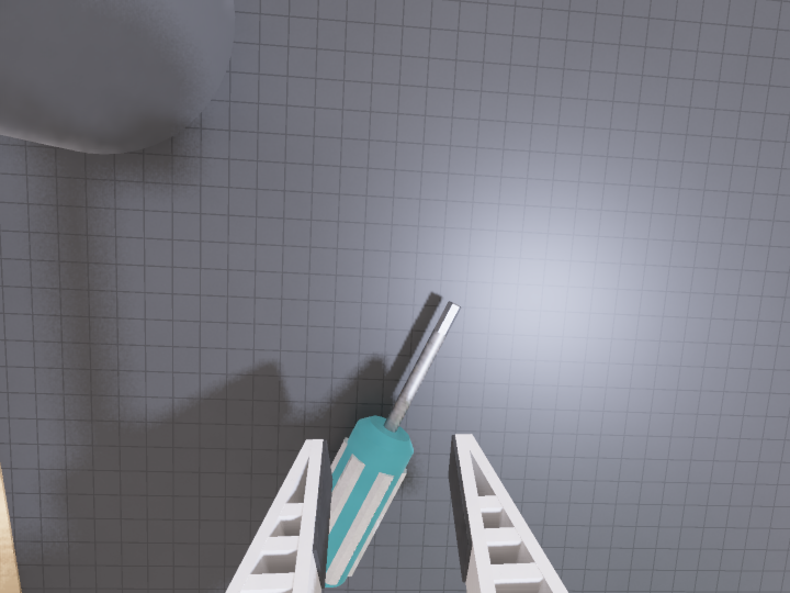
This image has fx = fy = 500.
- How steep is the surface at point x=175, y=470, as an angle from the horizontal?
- 0 deg
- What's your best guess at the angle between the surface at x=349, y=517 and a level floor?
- 5 deg
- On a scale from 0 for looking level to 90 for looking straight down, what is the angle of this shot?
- 81 deg
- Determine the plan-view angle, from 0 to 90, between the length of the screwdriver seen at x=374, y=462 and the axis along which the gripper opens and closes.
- 61 deg
